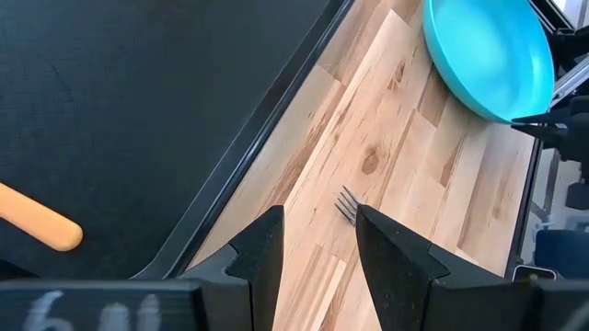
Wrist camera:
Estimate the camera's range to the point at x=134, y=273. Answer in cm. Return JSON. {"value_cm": 21.6}
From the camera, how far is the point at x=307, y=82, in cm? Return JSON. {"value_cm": 31.4}
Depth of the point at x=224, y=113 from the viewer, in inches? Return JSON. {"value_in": 10.5}
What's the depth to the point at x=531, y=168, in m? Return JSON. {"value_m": 0.456}
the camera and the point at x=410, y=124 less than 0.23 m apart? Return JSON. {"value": false}
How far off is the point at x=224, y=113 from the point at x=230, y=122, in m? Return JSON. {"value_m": 0.010}
